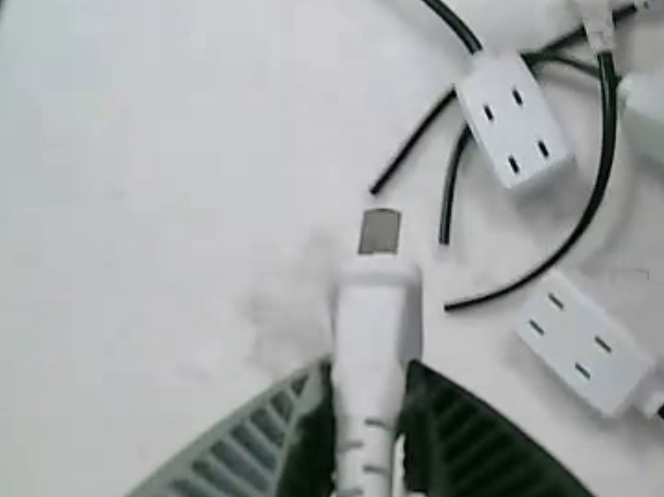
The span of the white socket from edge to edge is 3.0 cm.
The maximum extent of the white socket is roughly 6.0 cm.
